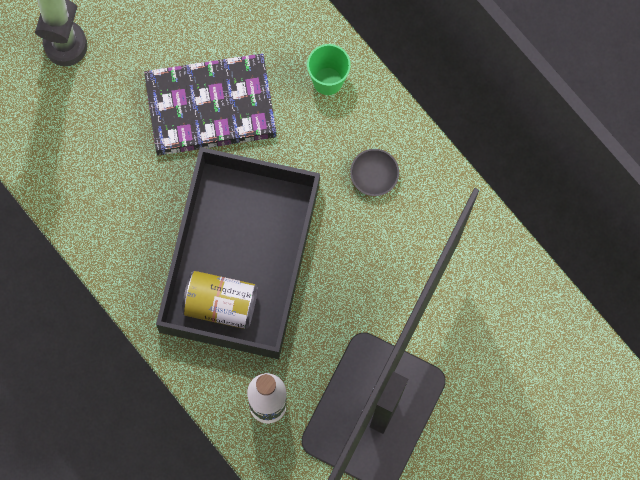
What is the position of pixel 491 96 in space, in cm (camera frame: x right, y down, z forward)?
(30.2, -25.3, 326.6)

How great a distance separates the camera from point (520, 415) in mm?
2996

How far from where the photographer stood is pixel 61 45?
10.012 ft

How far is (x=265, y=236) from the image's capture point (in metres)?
3.052

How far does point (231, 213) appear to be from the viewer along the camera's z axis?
306.0 centimetres

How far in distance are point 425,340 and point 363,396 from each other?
138 mm

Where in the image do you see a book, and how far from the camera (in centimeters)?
[210,104], 306.9 centimeters

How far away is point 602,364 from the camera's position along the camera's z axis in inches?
118.73

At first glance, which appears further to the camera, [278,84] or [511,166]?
[511,166]

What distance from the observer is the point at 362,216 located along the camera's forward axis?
3.065 metres

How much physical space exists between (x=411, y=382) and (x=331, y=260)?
0.241 metres

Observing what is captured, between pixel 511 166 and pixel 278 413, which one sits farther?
pixel 511 166

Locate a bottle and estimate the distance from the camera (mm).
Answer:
(267, 398), 2809 mm

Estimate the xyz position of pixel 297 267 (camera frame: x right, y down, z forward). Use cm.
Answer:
(-3.6, 4.4, 296.8)

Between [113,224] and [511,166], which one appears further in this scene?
[511,166]

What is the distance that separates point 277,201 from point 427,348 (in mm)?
346

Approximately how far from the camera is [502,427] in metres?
2.991

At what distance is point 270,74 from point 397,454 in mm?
671

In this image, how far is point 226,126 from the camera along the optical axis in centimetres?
306.1
